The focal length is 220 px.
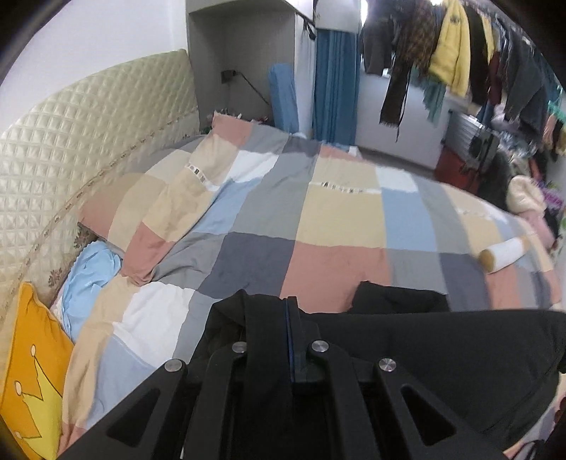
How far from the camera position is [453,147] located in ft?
4.522

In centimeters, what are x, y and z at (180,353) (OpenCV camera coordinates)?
(-17.7, 18.9, 32.6)

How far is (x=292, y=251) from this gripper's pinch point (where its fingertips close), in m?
0.364

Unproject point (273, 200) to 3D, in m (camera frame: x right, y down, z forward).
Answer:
(-0.018, -0.130, 0.600)

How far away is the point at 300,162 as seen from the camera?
2.425 feet

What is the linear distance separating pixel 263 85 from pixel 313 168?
812 mm

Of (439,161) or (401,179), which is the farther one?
(439,161)

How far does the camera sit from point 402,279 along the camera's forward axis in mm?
439

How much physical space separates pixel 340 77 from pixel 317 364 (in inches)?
82.07

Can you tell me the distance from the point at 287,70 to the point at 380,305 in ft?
3.553

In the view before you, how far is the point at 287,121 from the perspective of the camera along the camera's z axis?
942 millimetres

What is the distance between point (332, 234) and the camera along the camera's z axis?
1.731 ft

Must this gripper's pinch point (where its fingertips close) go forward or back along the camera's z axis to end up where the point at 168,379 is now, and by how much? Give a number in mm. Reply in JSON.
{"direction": "back", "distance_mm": 72}

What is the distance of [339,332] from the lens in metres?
0.138

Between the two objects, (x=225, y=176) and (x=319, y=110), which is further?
(x=319, y=110)

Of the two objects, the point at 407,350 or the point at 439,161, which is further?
the point at 439,161

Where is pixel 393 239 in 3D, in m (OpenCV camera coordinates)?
(0.299, -0.020, 0.519)

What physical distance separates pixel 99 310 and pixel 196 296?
0.859 ft

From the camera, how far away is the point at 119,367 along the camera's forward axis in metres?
0.290

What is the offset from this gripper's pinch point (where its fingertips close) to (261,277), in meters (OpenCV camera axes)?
(-0.038, 0.028, 0.320)

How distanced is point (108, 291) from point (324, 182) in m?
0.687

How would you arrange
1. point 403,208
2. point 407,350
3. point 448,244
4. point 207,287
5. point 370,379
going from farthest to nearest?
point 403,208 > point 448,244 > point 207,287 > point 407,350 > point 370,379

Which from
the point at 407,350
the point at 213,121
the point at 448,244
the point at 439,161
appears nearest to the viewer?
the point at 407,350

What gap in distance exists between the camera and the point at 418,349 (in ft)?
0.379

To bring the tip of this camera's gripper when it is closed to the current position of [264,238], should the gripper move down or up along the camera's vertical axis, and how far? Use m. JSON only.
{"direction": "up", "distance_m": 0.054}

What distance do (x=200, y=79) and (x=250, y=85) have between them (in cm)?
36.6

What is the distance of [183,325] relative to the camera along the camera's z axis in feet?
1.179
